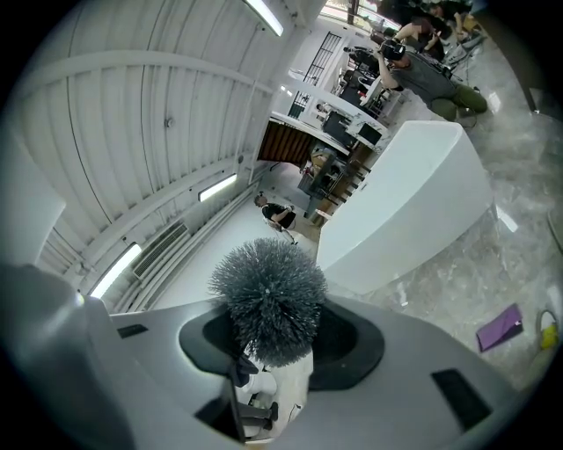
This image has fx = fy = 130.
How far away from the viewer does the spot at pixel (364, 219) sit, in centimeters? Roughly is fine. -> Close to 90 cm.
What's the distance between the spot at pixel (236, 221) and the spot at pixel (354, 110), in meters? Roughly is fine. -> That's roughly 4.00 m.
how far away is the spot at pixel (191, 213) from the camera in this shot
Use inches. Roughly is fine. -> I'd estimate 96 in.
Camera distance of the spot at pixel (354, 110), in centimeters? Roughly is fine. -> The camera is 208 cm from the spot at pixel (354, 110).
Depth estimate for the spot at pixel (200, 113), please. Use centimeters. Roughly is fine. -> 141 cm, roughly.
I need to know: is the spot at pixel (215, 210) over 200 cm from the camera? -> yes
